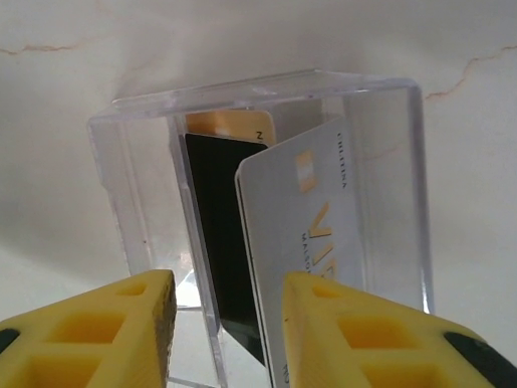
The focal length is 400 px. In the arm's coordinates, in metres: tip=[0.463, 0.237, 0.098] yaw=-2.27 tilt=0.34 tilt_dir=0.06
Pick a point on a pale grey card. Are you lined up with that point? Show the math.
Pale grey card: at (305, 237)
Going straight down, the gripper lands at: (240, 259)
Gap right in the image: about 0.017 m
Gap up in the image: about -0.001 m
Image right, in the arm's axes = (cos(yaw), sin(yaw)) = (cos(-2.27), sin(-2.27)) = (-0.644, -0.765)
Image up, in the arm's axes = (-sin(yaw), cos(yaw)) = (0.765, -0.644)
Move = gap right * image right + gap up * image up = 0.017 * (-0.644, -0.765) + (-0.001) * (0.765, -0.644) = (-0.012, -0.012) m
New position = tip + move = (0.463, 0.237) + (-0.012, -0.012) = (0.451, 0.225) m
Length of the move = sqrt((-0.012)^2 + (-0.012)^2) = 0.017 m
Lined up (within 0.02 m)? 0.017 < 0.02, so yes
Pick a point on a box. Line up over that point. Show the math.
Box: at (135, 197)
Going straight down, the gripper lands at: (240, 259)
Gap right in the image: about -0.063 m
Gap up in the image: about -0.012 m, ignoring height (the point only appears above the landing spot because of the viewpoint)
Image right, in the arm's axes = (cos(yaw), sin(yaw)) = (cos(-2.27), sin(-2.27)) = (-0.644, -0.765)
Image up, in the arm's axes = (-sin(yaw), cos(yaw)) = (0.765, -0.644)
Move = gap right * image right + gap up * image up = -0.063 * (-0.644, -0.765) + (-0.012) * (0.765, -0.644) = (0.031, 0.056) m
New position = tip + move = (0.463, 0.237) + (0.031, 0.056) = (0.494, 0.293) m
Length of the move = sqrt(0.031^2 + 0.056^2) = 0.064 m
Lined up to begin with (within 0.02 m)? 0.064 >= 0.02, so no
